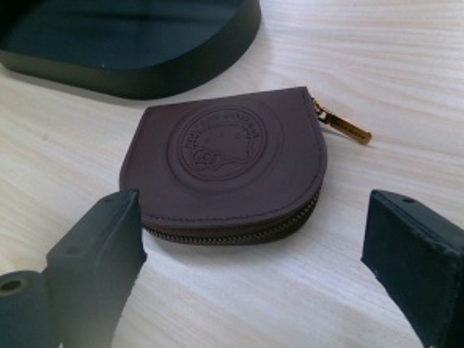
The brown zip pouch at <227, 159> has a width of 10.6 cm.
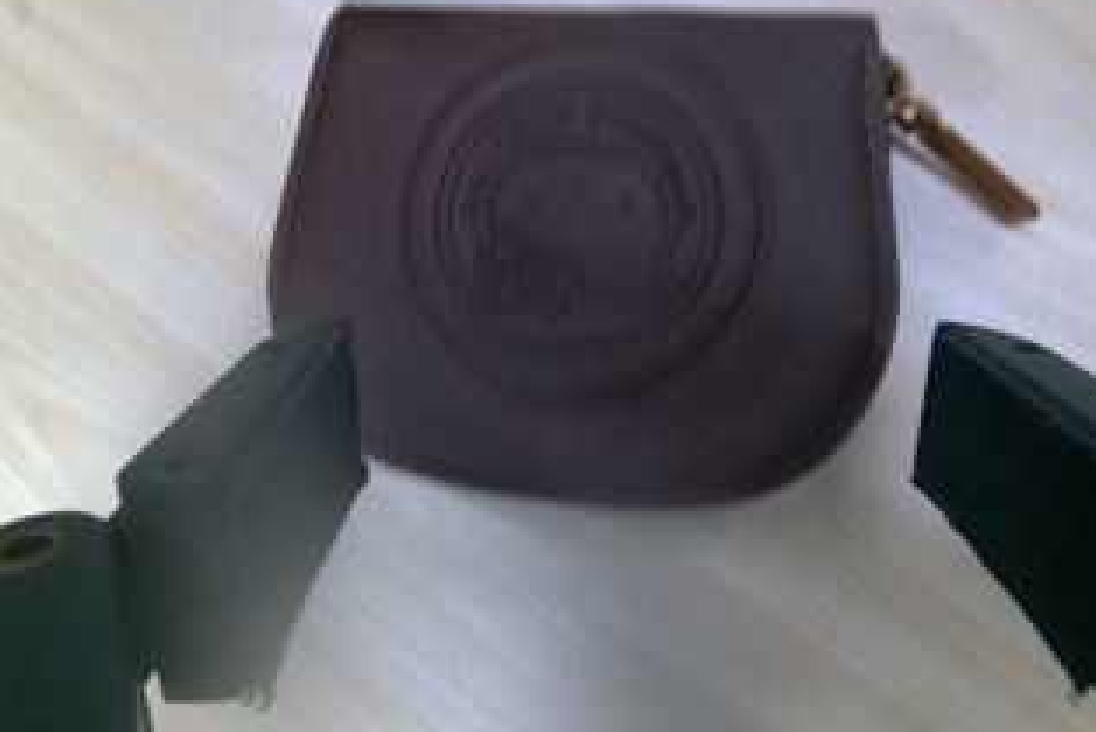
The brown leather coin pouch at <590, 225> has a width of 10.6 cm.
